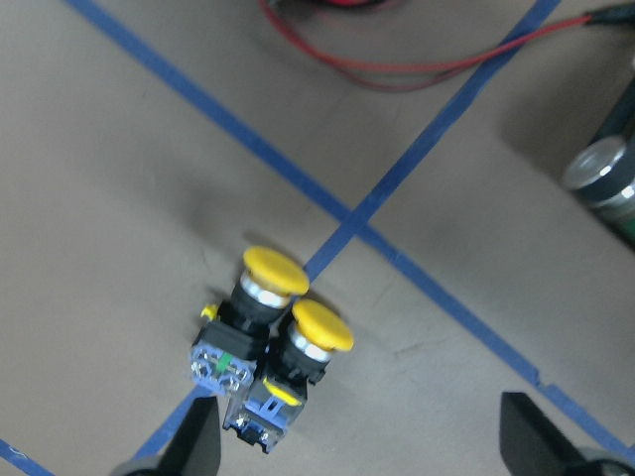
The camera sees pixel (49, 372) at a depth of 10.5 in.
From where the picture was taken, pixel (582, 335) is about 10.9 in away.
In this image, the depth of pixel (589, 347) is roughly 11.0 in.
